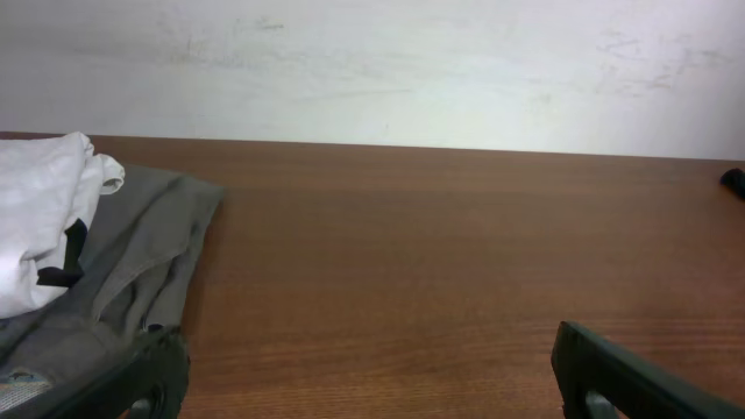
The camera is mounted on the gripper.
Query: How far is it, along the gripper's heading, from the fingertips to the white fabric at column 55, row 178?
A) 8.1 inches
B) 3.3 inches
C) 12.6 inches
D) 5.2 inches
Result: A) 8.1 inches
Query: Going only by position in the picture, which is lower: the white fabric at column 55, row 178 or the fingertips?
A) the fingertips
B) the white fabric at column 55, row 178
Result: A) the fingertips
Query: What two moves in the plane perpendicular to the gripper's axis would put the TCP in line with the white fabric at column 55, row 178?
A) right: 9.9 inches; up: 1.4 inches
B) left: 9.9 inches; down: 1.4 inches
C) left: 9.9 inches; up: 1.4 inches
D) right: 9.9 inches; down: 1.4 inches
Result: B) left: 9.9 inches; down: 1.4 inches
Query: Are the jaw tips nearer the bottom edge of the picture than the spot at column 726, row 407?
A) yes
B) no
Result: B) no
